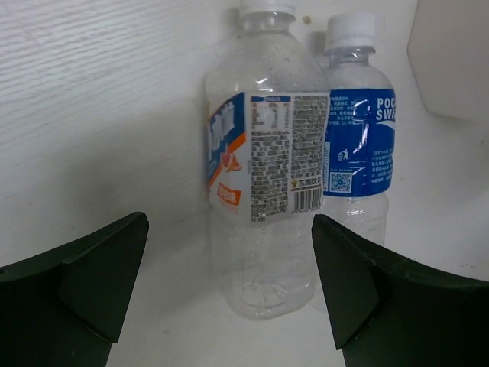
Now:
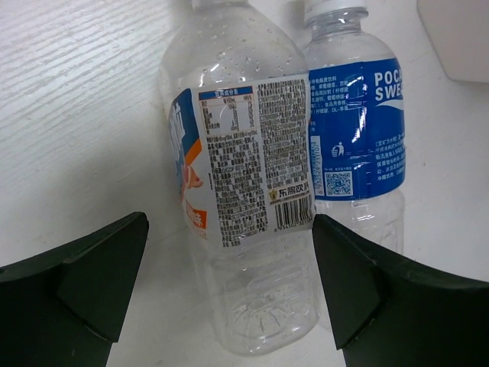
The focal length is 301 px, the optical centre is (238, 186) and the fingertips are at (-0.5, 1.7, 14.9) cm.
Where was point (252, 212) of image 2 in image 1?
[277, 195]
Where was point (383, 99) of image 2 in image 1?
[382, 119]
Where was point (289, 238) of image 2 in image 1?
[301, 220]
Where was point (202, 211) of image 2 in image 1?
[237, 190]
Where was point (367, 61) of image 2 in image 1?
[372, 88]
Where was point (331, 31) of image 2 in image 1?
[345, 61]
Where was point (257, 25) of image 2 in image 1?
[296, 50]
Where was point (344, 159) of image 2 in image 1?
[347, 163]
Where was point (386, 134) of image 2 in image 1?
[381, 146]
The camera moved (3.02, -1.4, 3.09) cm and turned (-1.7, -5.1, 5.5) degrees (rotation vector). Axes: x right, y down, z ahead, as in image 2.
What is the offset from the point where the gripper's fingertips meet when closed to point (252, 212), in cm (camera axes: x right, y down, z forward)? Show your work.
In image 1: (277, 195)
Lens distortion: small
With the camera's turn undone = (277, 195) rotated by (1.7, 5.1, -5.5) degrees = (305, 181)
Parallax in x = 305 - 252 = 53 px
Pixels from centre = 305 - 238 = 67 px
Depth = (focal length * move right - pixels from centre * move ahead) / parallax = (301 * 3.02 - 67 * 3.09) / 53 = (909.02 - 207.03) / 53 = 701.99 / 53 = 13.2 cm
Right of the camera = (x - centre x) * depth / focal length = (252 - 238) * 13.2 / 301 = 0.6 cm
Down from the camera = (y - centre y) * depth / focal length = (212 - 186) * 13.2 / 301 = 1.1 cm
From the fingertips = (right, down, depth) - fingertips = (0.6, 1.1, 13.2) - (-0.5, 1.7, 14.9) = (1.1, -0.6, -1.7) cm
If I closed now, would that point be between the fingertips? maybe
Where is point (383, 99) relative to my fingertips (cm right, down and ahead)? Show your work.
In image 1: (382, 119)
Lens distortion: small
With the camera's turn undone = (382, 119) rotated by (1.7, 5.1, -5.5) degrees = (410, 90)
Parallax in x = 410 - 383 = 27 px
Pixels from centre = 410 - 238 = 172 px
Depth = (focal length * move right - pixels from centre * move ahead) / parallax = (301 * 3.02 - 172 * 3.09) / 27 = (909.02 - 531.48) / 27 = 377.54 / 27 = 14.0 cm
Right of the camera = (x - centre x) * depth / focal length = (383 - 238) * 14.0 / 301 = 6.7 cm
Down from the camera = (y - centre y) * depth / focal length = (99 - 186) * 14.0 / 301 = -4.0 cm
From the fingertips = (right, down, depth) - fingertips = (6.7, -4.0, 14.0) - (-0.5, 1.7, 14.9) = (7.2, -5.7, -0.9) cm
If I closed now, would that point be between the fingertips? no
